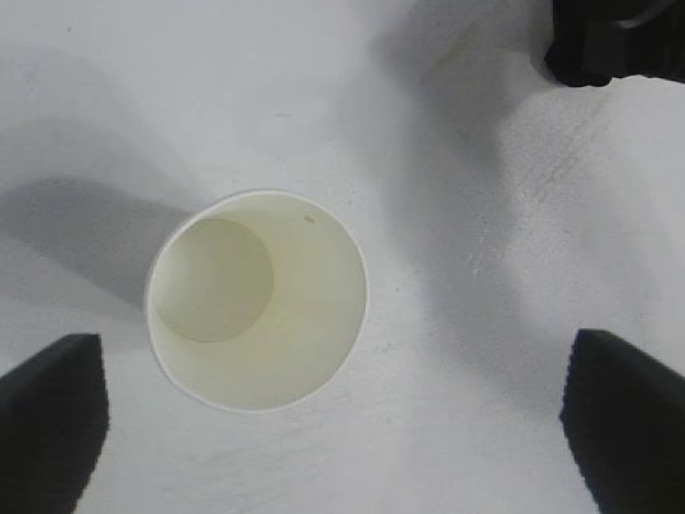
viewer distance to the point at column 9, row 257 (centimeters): 23.8
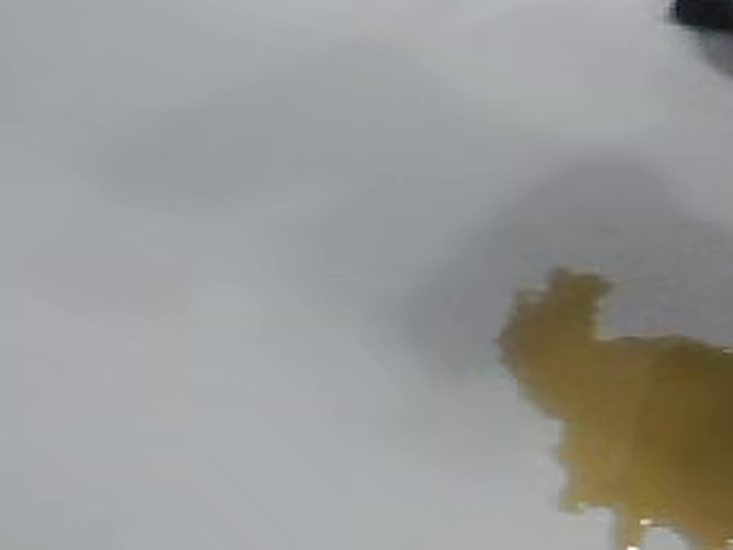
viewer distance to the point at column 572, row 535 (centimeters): 24.8
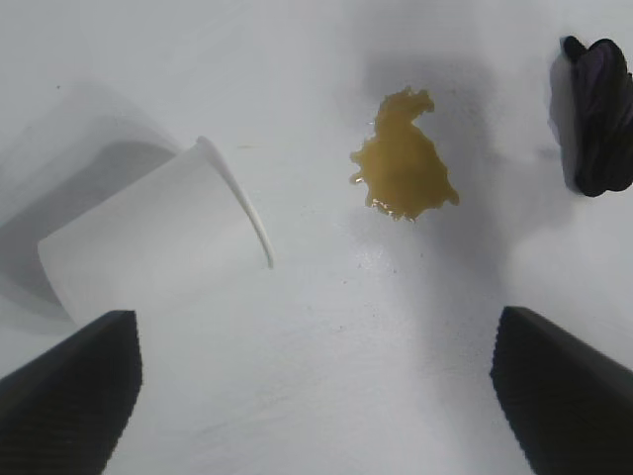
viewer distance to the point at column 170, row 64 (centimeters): 24.9
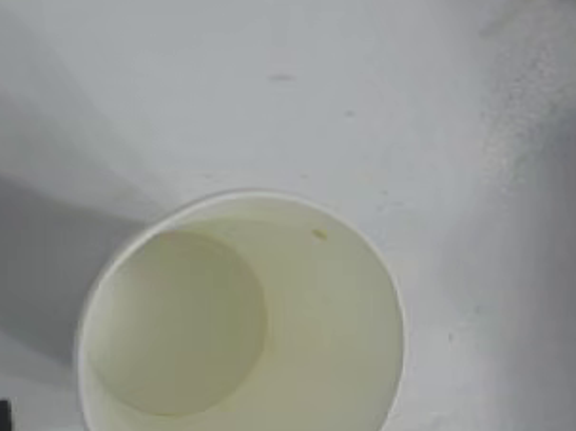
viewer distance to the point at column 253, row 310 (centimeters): 27.5
